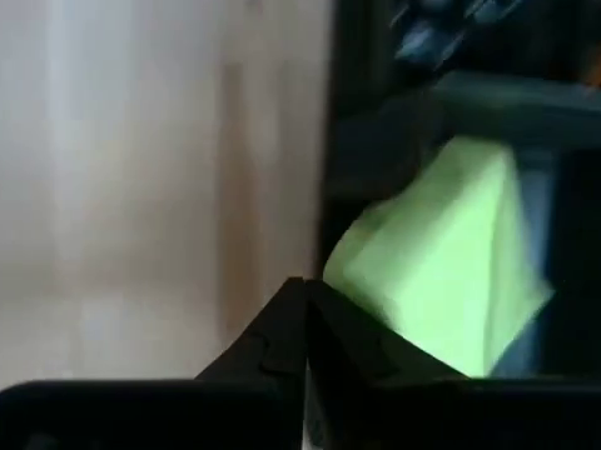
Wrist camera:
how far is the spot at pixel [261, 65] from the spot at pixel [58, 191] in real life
66 mm
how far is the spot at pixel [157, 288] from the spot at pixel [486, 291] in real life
95 mm
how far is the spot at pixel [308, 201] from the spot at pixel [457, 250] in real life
44 mm
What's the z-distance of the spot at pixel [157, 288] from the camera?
114 mm
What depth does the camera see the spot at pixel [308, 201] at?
126 mm
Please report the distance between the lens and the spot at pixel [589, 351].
147 mm
